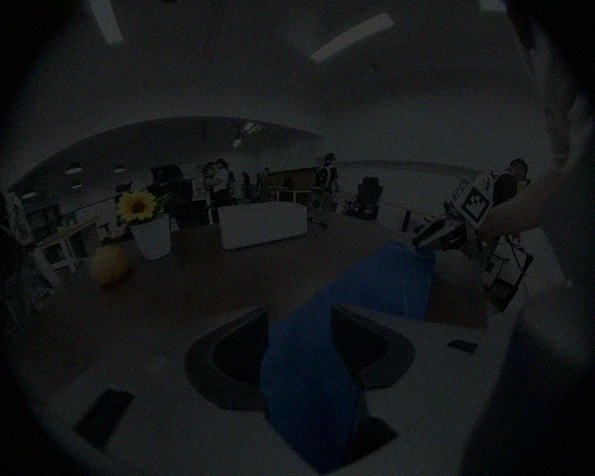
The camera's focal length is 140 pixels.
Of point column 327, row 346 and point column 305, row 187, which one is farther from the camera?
point column 305, row 187
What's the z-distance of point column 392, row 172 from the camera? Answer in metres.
2.16
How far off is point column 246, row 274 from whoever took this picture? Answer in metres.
0.25
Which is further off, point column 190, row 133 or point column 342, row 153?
point column 190, row 133
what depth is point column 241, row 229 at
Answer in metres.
0.34
